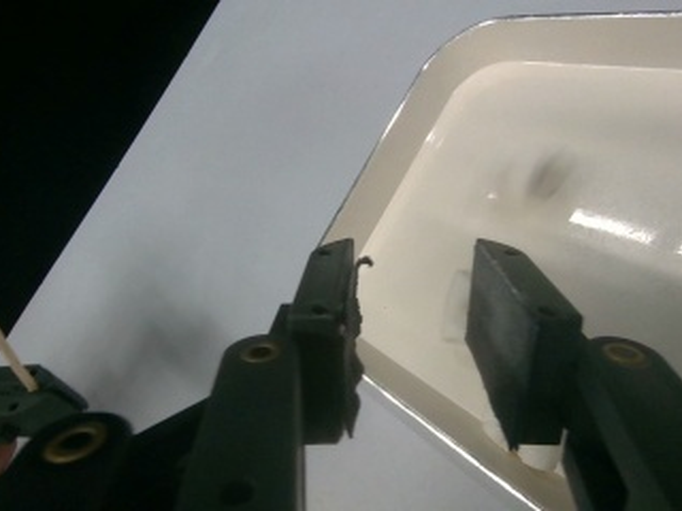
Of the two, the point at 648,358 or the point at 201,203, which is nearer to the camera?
the point at 648,358

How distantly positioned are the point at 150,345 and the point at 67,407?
11.0cm

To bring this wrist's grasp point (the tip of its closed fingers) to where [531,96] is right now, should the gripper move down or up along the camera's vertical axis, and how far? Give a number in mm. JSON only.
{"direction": "up", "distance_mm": 70}

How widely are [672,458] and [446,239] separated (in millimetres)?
136

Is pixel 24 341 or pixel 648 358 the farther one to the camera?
pixel 24 341

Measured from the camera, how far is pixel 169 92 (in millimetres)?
438

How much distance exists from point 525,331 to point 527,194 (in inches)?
4.11

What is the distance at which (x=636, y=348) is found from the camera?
2.75 inches

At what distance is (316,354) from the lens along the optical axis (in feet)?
0.245

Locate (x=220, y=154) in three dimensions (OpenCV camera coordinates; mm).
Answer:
(-83, -71, 328)

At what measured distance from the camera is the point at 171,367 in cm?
26.6

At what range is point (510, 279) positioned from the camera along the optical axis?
0.278 ft

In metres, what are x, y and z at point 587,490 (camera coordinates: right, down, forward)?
(0.035, 0.033, 0.063)

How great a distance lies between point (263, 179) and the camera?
0.282 m

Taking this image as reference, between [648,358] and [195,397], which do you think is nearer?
[648,358]

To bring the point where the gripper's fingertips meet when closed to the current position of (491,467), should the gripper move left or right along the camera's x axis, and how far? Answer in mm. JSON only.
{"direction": "right", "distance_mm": 26}

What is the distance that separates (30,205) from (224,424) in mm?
847

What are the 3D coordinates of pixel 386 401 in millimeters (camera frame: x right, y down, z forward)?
(17, 54, 171)

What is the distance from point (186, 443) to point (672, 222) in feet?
0.467

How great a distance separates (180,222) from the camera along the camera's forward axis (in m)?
0.327

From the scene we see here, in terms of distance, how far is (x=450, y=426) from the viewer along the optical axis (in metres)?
0.139

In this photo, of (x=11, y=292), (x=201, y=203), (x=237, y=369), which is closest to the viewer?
(x=237, y=369)

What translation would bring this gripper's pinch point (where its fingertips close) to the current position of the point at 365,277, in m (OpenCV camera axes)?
(-0.005, 0.003, 0.088)

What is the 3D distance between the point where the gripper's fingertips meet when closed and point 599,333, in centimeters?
6.8

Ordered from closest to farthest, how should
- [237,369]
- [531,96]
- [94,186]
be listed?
[237,369] < [531,96] < [94,186]

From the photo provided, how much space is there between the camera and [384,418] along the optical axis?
0.556 feet
